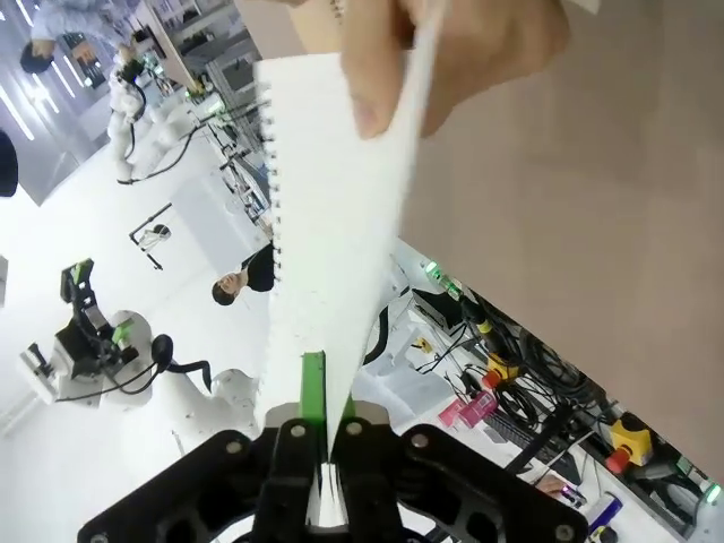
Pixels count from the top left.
So how far away from us is the spot at (515, 105) in this picture?
The depth is 276mm.
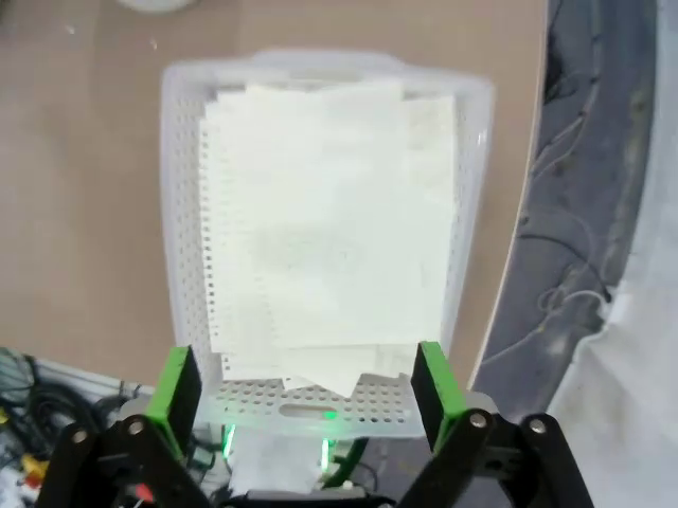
So how far away from us is the white basket at (181, 211) in this picture?
The depth is 263mm.
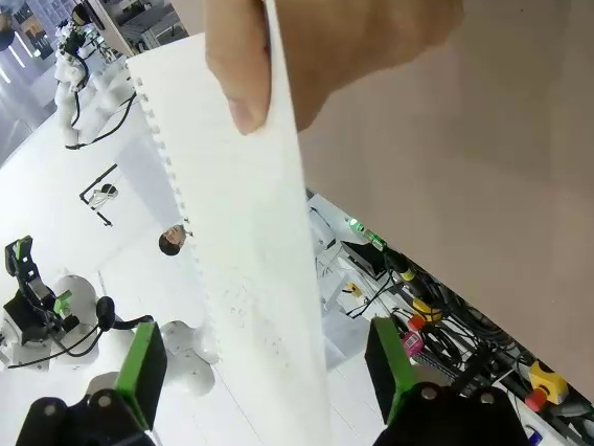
So how far away from us is the spot at (562, 328) in this picture?
The depth is 294mm.
